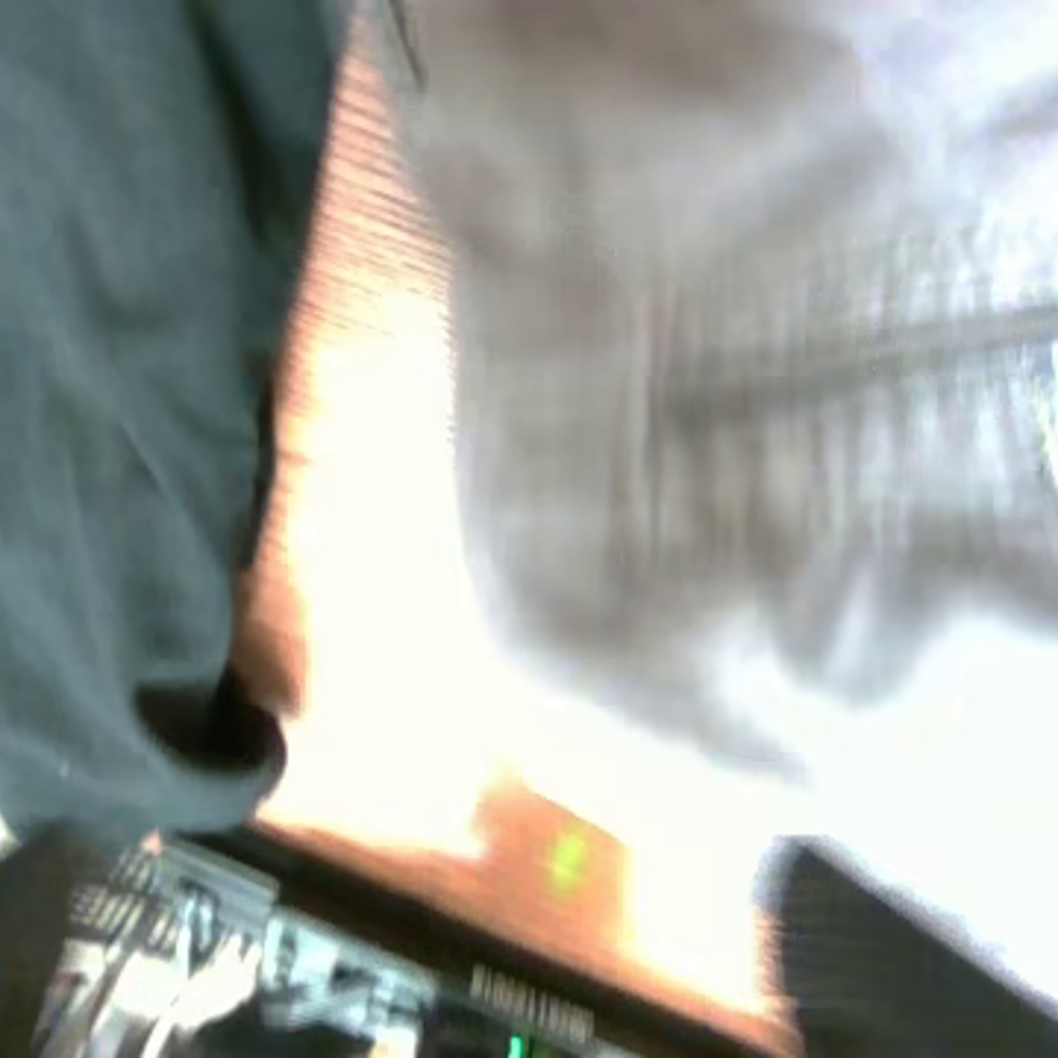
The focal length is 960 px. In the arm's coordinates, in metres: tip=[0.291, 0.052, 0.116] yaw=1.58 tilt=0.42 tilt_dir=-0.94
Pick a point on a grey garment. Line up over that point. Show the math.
Grey garment: at (33, 163)
Going straight down, the gripper lands at: (645, 327)
Gap right in the picture ≈ -0.121 m
Gap up in the picture ≈ 0.022 m
Picture right, in the arm's axes = (cos(yaw), sin(yaw)) = (cos(1.58), sin(1.58)) = (-0.009, 1.000)
Picture up, in the arm's axes = (-sin(yaw), cos(yaw)) = (-1.000, -0.009)
Move = gap right × picture right + gap up × picture up = -0.121 × (-0.009, 1.000) + 0.022 × (-1.000, -0.009) = (-0.021, -0.121) m
Goal = tip + move = (0.291, 0.052) + (-0.021, -0.121) = (0.270, -0.069) m
Length of the move = √((-0.021)² + (-0.121)²) = 0.123 m
Lined up before moving (within 0.02 m)? 0.123 ≥ 0.02, so no
